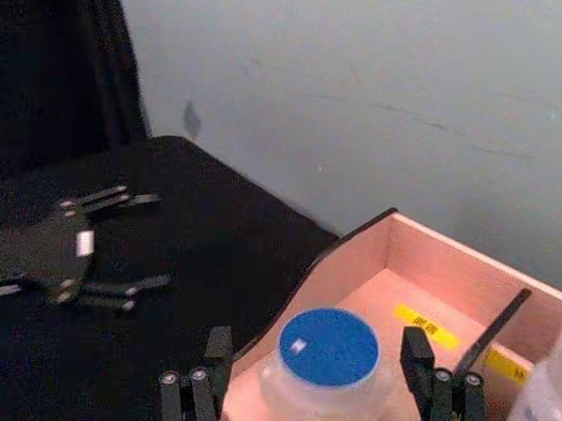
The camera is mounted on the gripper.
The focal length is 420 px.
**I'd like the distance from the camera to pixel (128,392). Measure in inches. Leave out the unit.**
14.2

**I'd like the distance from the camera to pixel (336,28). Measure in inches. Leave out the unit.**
16.1

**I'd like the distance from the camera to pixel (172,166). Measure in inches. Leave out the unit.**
27.9

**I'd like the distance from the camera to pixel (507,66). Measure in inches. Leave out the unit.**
11.5

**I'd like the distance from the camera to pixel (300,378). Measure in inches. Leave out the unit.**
7.8

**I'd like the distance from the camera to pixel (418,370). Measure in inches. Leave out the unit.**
5.5

